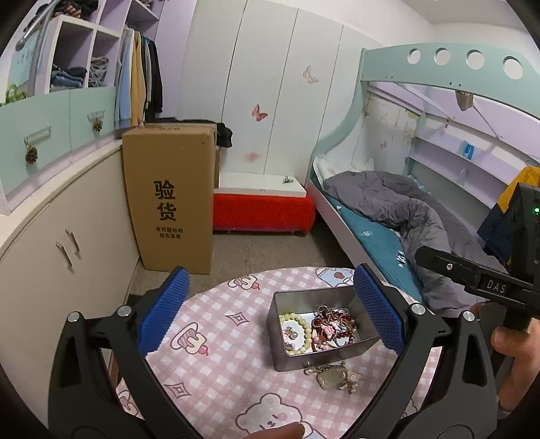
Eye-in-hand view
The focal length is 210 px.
what is distance of the pink checked cloth located at (216,341) to the camera
23.5 cm.

Where along the depth axis is the tall cardboard box located at (176,196), counting from the camera?
92.0 cm.

Determine whether the surface at (350,90) or the pale green stone located at (332,377) is closer to the camera.
The pale green stone located at (332,377).

camera distance: the metal tin located at (282,358) less than the red bench located at (263,209)? Write 1 for yes and 0 for no.
1

Compute the depth of the grey duvet located at (388,206) in camera coordinates.
115.3 cm.

What's the depth to the surface at (239,243)?
149.5 cm.

Need depth of the surface at (251,340) from the camera.
24.6 cm.

Is the surface at (183,278) nearer to the point the photo was taken from than the surface at (361,95)? Write 1 for yes and 0 for no.
1

